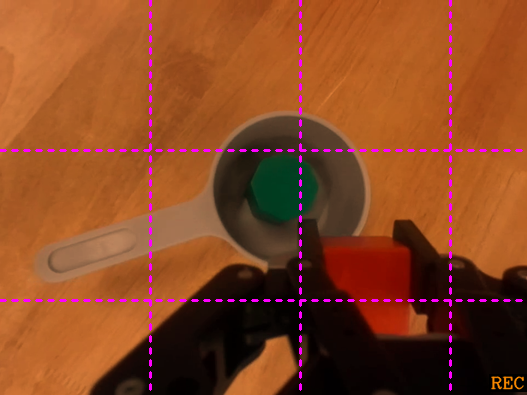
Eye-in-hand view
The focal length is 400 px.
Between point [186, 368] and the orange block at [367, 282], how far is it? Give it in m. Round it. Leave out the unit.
0.08
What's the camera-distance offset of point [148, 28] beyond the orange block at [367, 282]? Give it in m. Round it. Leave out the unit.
0.13
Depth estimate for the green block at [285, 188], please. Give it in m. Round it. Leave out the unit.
0.23
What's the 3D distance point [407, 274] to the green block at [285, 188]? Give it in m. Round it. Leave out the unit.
0.10
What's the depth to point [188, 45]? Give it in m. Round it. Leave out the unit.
0.28
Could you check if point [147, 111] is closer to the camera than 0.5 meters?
Yes.
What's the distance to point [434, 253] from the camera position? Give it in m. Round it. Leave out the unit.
0.13
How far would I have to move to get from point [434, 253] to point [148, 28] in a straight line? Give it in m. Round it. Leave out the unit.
0.24
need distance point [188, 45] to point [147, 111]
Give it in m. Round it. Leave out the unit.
0.06
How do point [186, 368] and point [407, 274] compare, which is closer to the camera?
point [186, 368]
